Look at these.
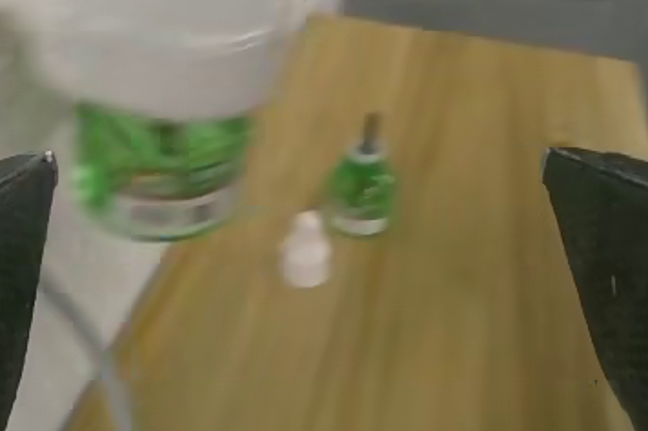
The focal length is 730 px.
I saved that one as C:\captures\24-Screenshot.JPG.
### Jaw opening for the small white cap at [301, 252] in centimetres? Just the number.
2.8

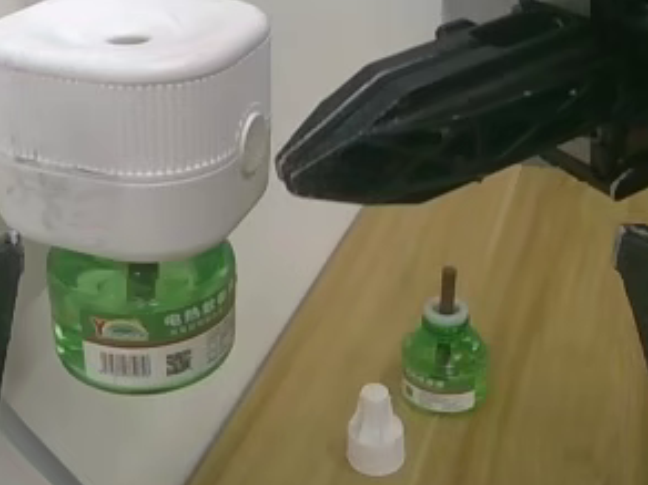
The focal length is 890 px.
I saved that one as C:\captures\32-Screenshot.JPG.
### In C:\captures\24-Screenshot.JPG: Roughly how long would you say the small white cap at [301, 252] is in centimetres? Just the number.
4.2

